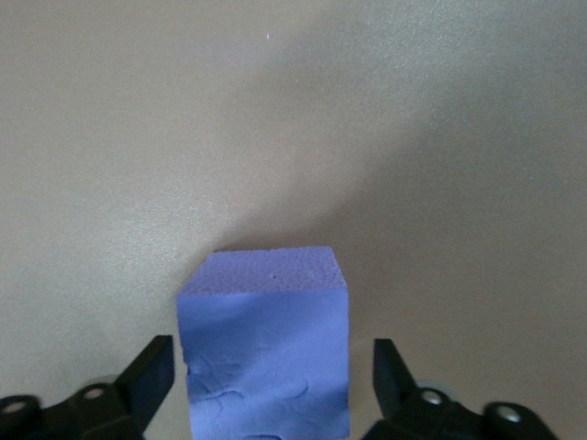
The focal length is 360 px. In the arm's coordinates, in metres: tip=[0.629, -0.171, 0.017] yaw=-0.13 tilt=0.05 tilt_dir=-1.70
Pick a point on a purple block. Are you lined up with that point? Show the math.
Purple block: at (265, 357)
Where the gripper would land: (274, 358)
Offset right in the picture ≈ 0.000 m
Offset up in the picture ≈ 0.021 m
Picture right, in the arm's axes = (cos(yaw), sin(yaw)) = (cos(-0.13), sin(-0.13)) = (0.992, -0.130)
Picture up, in the arm's axes = (-sin(yaw), cos(yaw)) = (0.130, 0.992)
Move = offset right × picture right + offset up × picture up = 0.000 × (0.992, -0.130) + 0.021 × (0.130, 0.992) = (0.003, 0.021) m
Target = tip + move = (0.629, -0.171) + (0.003, 0.021) = (0.632, -0.150) m
Length of the move = √(0.003² + 0.021²) = 0.021 m
Lined up (within 0.02 m)? 0.021 ≥ 0.02, so no
